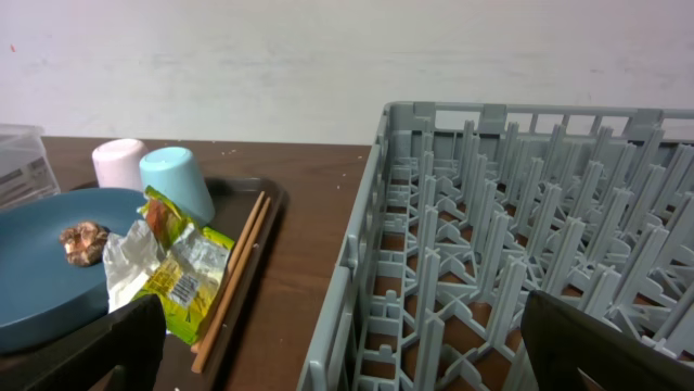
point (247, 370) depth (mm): 258
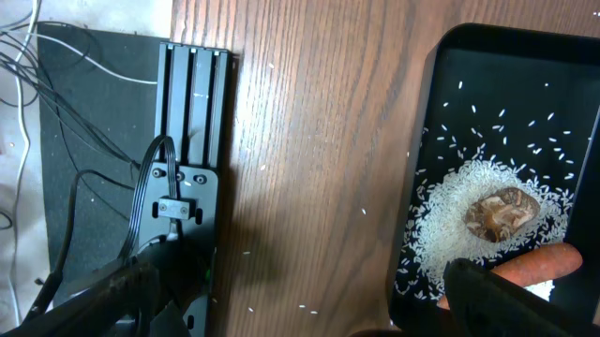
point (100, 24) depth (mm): 756
